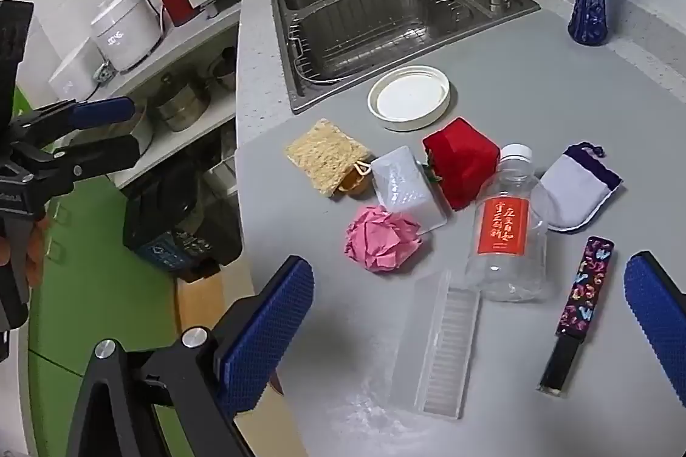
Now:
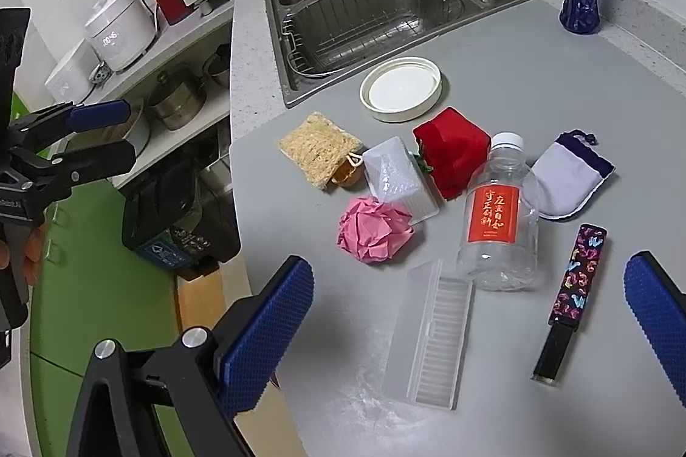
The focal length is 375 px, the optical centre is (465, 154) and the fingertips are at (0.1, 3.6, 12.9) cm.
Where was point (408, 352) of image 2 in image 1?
[416, 362]
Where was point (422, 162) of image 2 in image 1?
[431, 172]
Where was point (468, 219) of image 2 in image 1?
[477, 230]
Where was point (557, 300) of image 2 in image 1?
[564, 312]
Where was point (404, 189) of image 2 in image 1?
[413, 199]
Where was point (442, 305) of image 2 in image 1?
[449, 315]
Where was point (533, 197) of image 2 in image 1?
[542, 209]
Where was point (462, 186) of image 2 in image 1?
[471, 197]
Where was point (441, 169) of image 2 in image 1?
[450, 179]
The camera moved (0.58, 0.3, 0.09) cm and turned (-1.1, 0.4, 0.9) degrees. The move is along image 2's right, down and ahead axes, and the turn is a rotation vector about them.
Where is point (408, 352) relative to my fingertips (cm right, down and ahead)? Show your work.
Match in image 1: (416, 362)
Lens distortion: too large to triangulate
Depth ≈ 25.7 cm
Right of the camera ≈ -4.4 cm
Down from the camera ≈ 15.2 cm
Offset = (right, down, depth) - fingertips = (-4.4, 15.2, 25.7) - (0.1, 3.6, 12.9) = (-4.5, 11.6, 12.8) cm
Between the fingers? no
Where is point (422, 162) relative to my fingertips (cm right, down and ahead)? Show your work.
Match in image 1: (431, 172)
Lens distortion: small
Without the rotation = (431, 172) rotated by (1.1, -0.4, -0.9) degrees = (429, 165)
Disparity in x = 429 - 422 = 7 px, too small to triangulate
Depth ≈ 33.7 cm
Right of the camera = (x - centre x) · depth / focal length = (422 - 465) · 33.7 / 375 = -3.9 cm
Down from the camera = (y - centre y) · depth / focal length = (162 - 154) · 33.7 / 375 = 0.7 cm
Offset = (right, down, depth) - fingertips = (-3.9, 0.7, 33.7) - (0.1, 3.6, 12.9) = (-4.0, -2.9, 20.8) cm
Between the fingers? no
